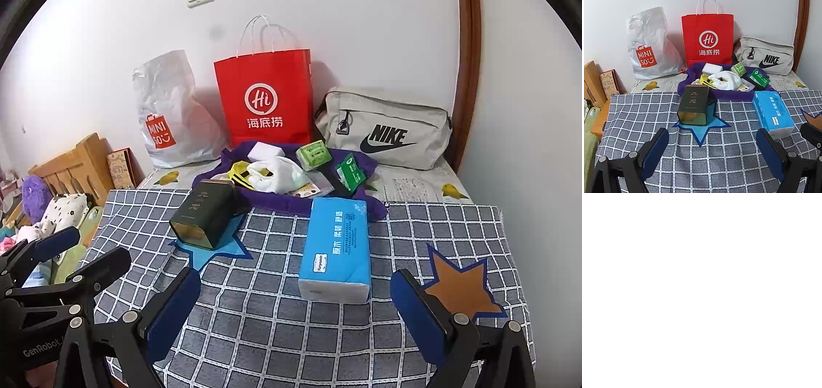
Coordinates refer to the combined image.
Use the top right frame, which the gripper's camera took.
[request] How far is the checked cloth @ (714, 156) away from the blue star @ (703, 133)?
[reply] I get 8.0 centimeters.
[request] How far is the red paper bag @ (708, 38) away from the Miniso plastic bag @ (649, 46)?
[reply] I get 25.6 centimeters.
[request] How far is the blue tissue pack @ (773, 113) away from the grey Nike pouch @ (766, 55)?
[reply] I get 35.3 centimeters.
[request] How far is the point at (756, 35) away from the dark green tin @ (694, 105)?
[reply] I get 57.7 centimeters.
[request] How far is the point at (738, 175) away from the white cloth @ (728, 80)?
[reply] I get 31.0 centimeters.
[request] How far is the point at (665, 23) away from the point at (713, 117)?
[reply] I get 41.8 centimeters.
